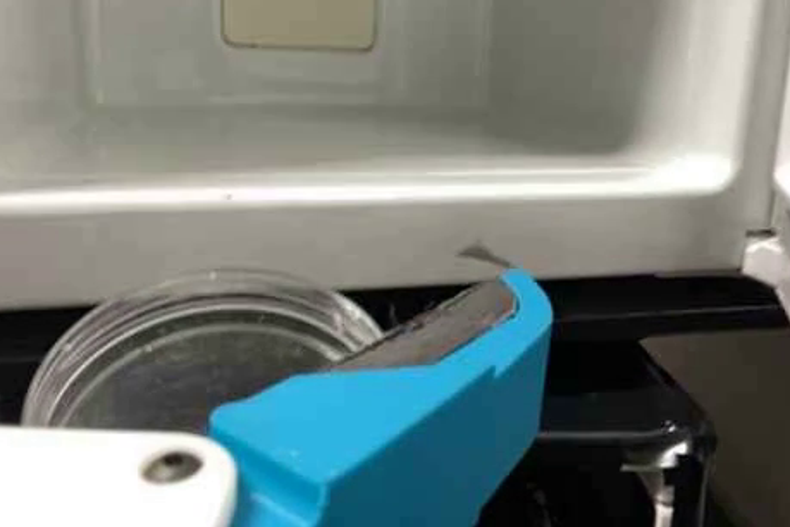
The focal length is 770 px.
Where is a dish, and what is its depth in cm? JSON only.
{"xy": [198, 364], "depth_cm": 23.1}
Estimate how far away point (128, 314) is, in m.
0.225
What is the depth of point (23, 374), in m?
0.232
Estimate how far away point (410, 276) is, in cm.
27.0
